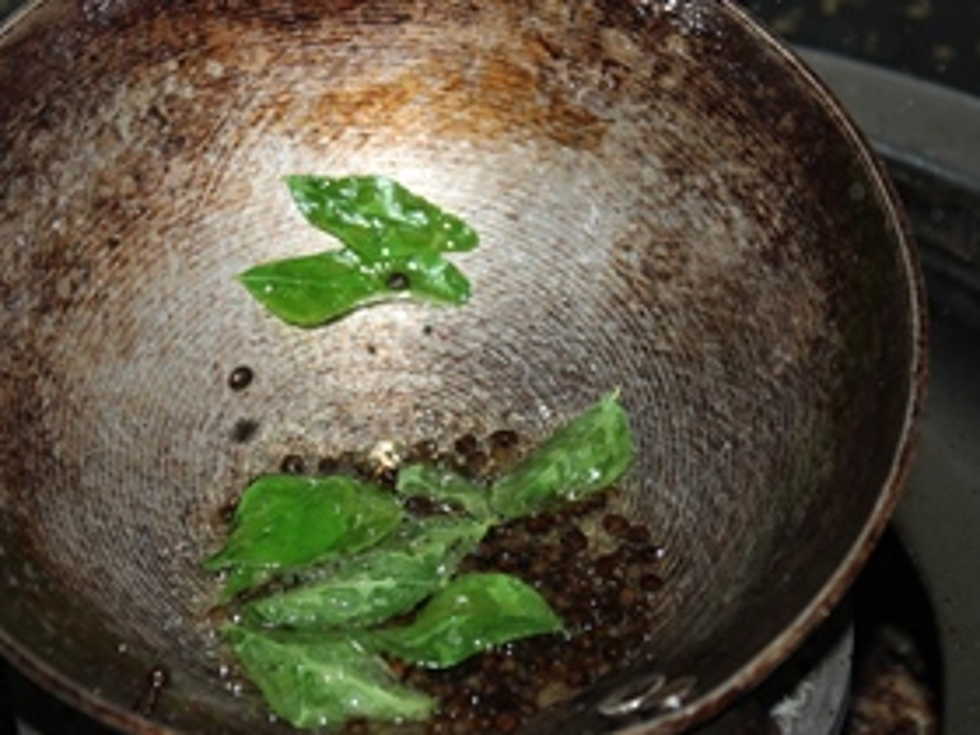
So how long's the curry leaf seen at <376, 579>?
0.034 m end to end.

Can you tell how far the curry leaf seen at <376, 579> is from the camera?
About 0.432 m from the camera.

